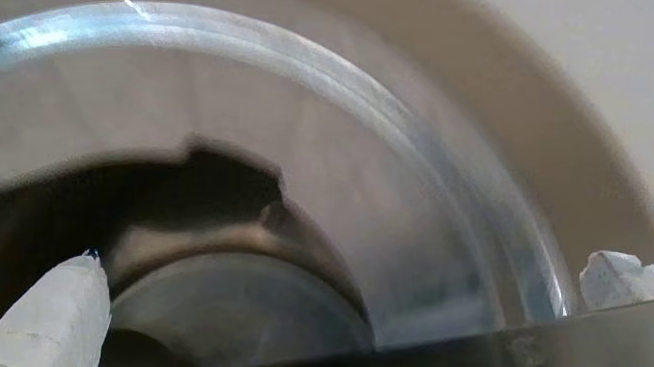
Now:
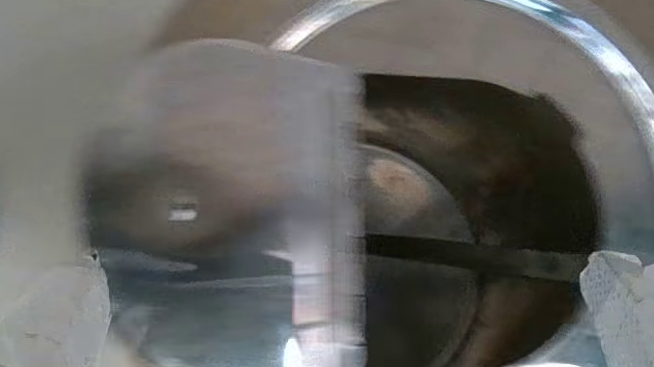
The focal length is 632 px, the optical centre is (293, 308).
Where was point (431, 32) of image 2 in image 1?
[2, 119]
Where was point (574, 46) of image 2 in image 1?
[226, 55]
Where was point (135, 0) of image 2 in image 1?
out of view
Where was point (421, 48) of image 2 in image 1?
out of view
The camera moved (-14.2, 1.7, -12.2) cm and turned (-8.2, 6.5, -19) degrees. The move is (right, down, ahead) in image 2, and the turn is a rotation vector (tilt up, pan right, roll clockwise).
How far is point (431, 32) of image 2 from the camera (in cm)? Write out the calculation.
In image 1: (2, 119)
Lens distortion: small
Without the rotation = (2, 119) rotated by (8.2, -6.5, 19) degrees = (-7, -108)
Disparity in x = -7 − 431 = -438 px
Pixels from centre = -7 − 293 = -300 px
Depth = (focal length × move right − pixels from centre × move ahead) / disparity = (632 × (-14.2) − (-300) × (-12.2)) / (-438) = (-8974.4 − 3660) / (-438) = -12634.4 / (-438) = 28.8 cm
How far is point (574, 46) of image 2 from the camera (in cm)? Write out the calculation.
In image 1: (226, 55)
Lens distortion: small
Without the rotation = (226, 55) rotated by (8.2, -6.5, 19) degrees = (256, -81)
Disparity in x = 256 − 574 = -318 px
Pixels from centre = 256 − 293 = -37 px
Depth = (focal length × move right − pixels from centre × move ahead) / disparity = (632 × (-14.2) − (-37) × (-12.2)) / (-318) = (-8974.4 − 451.4) / (-318) = -9425.8 / (-318) = 29.6 cm
